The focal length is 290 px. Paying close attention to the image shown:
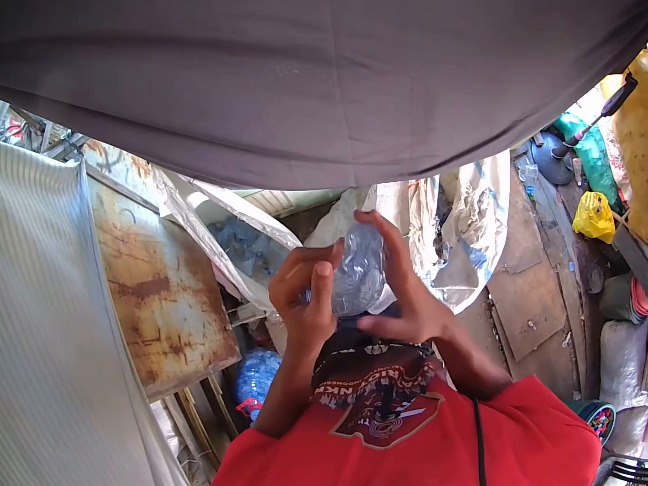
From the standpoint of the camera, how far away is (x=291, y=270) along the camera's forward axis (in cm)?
28.9

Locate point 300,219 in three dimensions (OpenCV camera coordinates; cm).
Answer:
(-13.0, -13.0, 157.6)

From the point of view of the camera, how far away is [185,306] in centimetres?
96.3

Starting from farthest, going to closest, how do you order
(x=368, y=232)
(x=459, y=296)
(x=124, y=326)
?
(x=459, y=296), (x=124, y=326), (x=368, y=232)

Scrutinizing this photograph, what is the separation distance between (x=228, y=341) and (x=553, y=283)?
5.990 feet

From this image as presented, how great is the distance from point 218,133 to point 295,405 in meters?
0.481

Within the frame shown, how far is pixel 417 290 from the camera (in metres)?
0.282

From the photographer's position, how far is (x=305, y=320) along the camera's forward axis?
28.0 centimetres

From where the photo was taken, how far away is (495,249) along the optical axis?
3.947ft

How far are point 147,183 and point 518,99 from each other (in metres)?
1.297

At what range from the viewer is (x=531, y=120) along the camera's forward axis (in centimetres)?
75.2

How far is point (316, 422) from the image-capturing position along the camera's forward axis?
0.322m

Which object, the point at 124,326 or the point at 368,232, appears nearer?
the point at 368,232

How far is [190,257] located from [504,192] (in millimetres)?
1359

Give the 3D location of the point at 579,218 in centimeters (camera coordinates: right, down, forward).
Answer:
(166.6, -13.7, 132.1)

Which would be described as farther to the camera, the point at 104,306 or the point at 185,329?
the point at 185,329

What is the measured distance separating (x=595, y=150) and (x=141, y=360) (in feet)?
8.538

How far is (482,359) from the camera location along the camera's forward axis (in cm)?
32.5

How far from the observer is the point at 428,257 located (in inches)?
41.19

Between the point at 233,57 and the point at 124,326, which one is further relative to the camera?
the point at 124,326

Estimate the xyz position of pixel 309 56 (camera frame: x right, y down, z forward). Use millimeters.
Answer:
(-28, -313, 411)

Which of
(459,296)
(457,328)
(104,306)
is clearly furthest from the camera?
(459,296)

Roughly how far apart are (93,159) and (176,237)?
50.0cm
